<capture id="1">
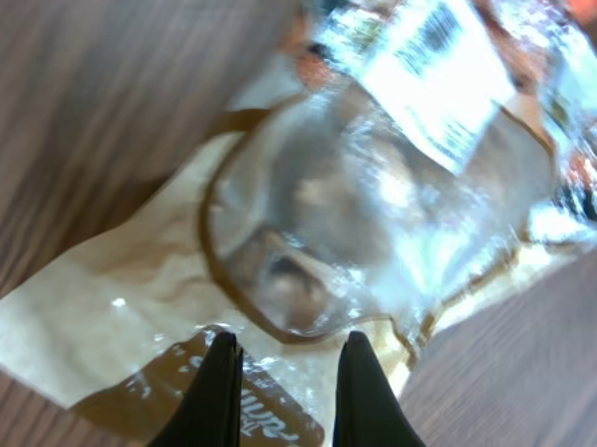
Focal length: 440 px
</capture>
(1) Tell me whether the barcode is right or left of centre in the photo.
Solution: right
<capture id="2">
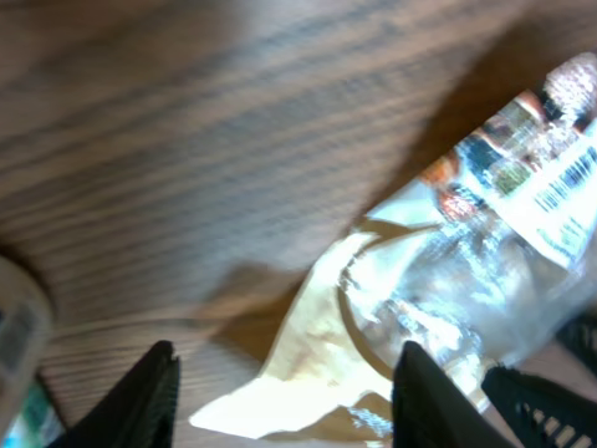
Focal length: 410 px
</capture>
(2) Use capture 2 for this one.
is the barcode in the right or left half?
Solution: left
